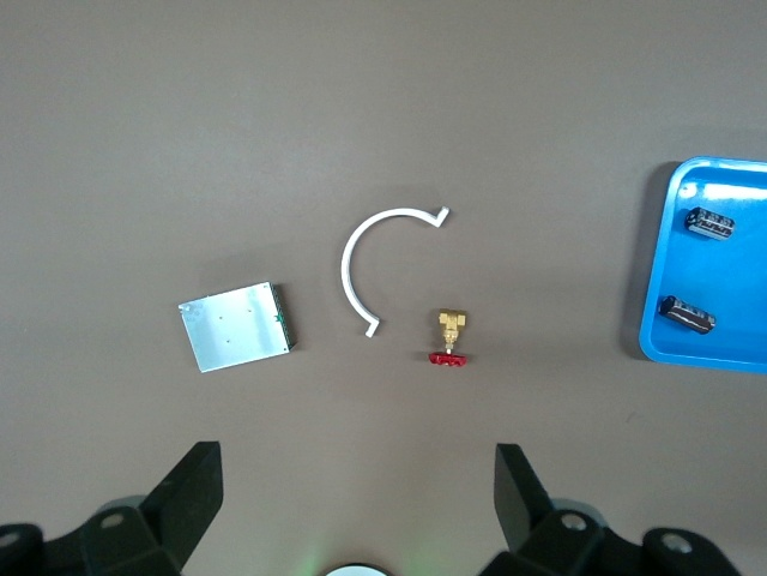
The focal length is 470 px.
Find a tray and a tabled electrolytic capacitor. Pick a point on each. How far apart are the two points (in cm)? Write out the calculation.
Tray: at (717, 276), depth ≈ 61.2 cm
Tabled electrolytic capacitor: at (690, 317), depth ≈ 59.5 cm
Difference across the image ≈ 7.1 cm
Depth difference = 61.2 - 59.5 = 1.7 cm
Straight-line distance = √(difference across the image² + depth difference²) = √(7.1² + 1.7²) = 7.3 cm
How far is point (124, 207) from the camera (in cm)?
63.7
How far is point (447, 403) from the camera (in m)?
0.661
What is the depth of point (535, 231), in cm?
61.6
